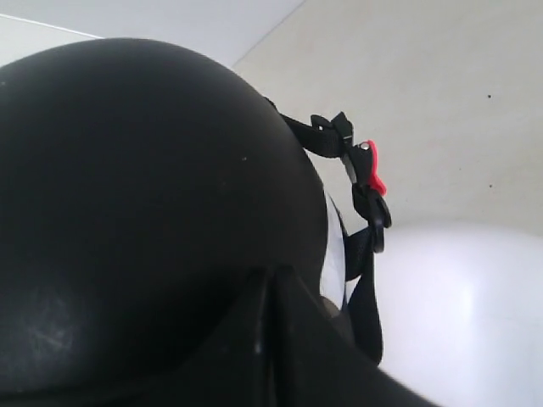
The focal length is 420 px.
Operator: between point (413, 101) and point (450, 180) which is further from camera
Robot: point (413, 101)
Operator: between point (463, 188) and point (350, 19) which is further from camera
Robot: point (350, 19)
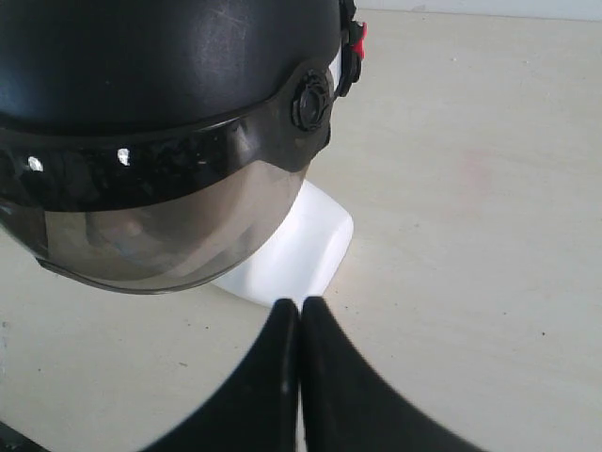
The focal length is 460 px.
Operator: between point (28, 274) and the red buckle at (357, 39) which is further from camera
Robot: point (28, 274)
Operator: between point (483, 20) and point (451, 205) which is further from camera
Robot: point (483, 20)
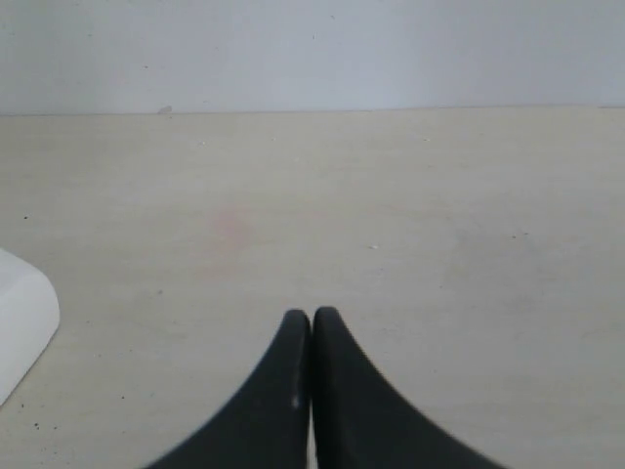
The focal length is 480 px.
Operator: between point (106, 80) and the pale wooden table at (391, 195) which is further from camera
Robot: point (106, 80)
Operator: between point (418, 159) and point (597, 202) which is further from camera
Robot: point (418, 159)
